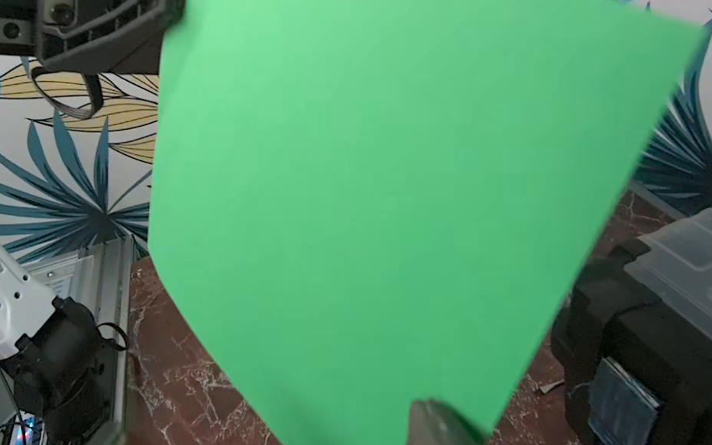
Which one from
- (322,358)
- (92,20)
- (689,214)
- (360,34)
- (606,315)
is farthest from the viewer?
(689,214)

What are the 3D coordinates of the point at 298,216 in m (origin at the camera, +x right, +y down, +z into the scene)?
(-0.013, -0.002, 0.112)

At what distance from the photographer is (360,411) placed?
0.365 feet

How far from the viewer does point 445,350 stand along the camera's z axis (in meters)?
0.093

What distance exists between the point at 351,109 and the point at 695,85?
71.8 centimetres

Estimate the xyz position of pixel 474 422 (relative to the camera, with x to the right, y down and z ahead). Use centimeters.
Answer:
(1.8, 2.9, 9.3)

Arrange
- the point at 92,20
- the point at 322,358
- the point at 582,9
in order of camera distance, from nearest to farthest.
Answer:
the point at 582,9 → the point at 322,358 → the point at 92,20

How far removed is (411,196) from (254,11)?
0.180ft

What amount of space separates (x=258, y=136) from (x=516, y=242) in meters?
0.061

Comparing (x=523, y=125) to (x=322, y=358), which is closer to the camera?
(x=523, y=125)

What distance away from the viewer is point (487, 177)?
0.274 ft

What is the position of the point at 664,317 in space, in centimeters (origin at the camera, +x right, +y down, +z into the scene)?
(20.4, 5.5, 40.4)

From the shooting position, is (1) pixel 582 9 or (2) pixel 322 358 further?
(2) pixel 322 358

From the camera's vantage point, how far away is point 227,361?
0.143m

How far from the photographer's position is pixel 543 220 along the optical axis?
80mm

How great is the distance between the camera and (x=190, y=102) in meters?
0.136

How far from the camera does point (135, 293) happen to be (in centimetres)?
72.3

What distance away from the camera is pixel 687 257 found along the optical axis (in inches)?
17.10

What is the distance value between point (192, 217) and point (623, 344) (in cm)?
36.9

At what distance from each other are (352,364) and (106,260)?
2.542ft

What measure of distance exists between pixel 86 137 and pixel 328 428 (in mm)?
723

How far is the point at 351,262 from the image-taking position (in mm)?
104

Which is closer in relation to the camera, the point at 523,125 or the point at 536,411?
the point at 523,125
